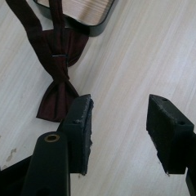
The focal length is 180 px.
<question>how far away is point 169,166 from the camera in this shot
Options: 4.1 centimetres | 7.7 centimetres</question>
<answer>7.7 centimetres</answer>
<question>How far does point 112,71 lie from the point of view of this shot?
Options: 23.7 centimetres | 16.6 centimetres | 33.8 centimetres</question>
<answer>23.7 centimetres</answer>
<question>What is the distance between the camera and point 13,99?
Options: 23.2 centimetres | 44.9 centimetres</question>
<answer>23.2 centimetres</answer>
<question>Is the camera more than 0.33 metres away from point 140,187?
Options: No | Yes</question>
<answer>No</answer>
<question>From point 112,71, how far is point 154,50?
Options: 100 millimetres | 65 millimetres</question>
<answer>65 millimetres</answer>
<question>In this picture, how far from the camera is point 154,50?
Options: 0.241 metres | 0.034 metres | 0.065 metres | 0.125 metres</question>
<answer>0.241 metres</answer>
